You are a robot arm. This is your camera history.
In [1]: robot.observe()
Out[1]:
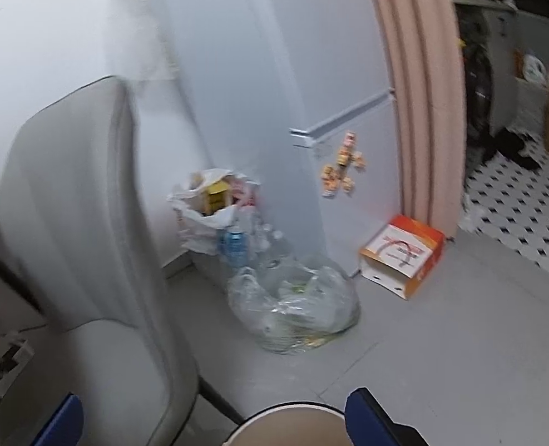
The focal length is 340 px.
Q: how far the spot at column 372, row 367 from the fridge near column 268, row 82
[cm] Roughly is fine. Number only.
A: 82
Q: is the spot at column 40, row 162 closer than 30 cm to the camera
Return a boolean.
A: False
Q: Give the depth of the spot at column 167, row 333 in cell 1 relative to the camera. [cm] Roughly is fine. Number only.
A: 44
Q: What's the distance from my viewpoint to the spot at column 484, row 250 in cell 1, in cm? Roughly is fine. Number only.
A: 119
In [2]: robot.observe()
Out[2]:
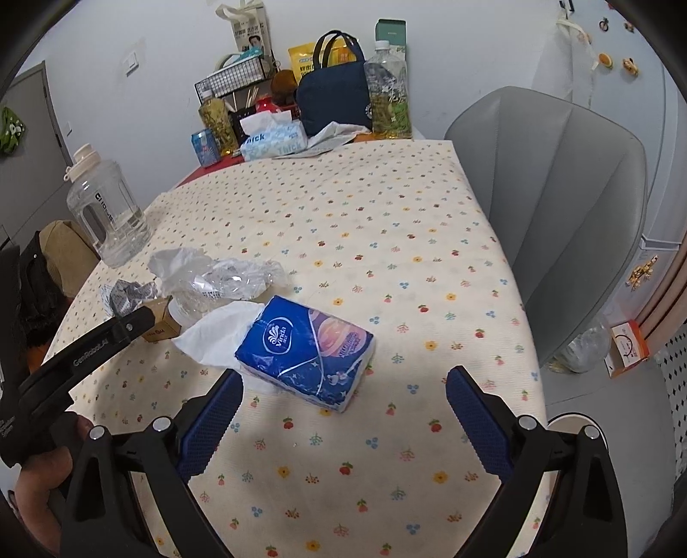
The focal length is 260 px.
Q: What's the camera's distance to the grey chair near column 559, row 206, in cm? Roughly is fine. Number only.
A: 36
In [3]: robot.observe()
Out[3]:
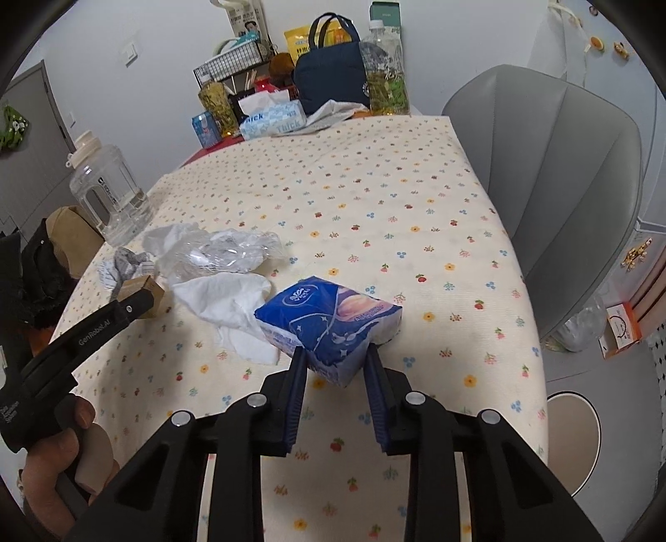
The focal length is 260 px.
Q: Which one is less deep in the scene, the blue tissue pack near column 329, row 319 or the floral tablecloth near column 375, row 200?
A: blue tissue pack
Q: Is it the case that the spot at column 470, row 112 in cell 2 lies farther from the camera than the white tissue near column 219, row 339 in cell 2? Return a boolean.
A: True
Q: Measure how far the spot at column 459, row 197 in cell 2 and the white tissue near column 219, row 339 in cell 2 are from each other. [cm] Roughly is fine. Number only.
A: 31
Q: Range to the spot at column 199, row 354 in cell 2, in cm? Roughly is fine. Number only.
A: 16
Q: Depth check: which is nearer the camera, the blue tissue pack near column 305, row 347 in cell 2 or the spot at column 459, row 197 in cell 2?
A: blue tissue pack near column 305, row 347 in cell 2
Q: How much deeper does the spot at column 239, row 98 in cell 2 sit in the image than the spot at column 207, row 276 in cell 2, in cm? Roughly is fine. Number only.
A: 46
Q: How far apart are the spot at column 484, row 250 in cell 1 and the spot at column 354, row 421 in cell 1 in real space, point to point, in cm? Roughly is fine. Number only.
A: 136
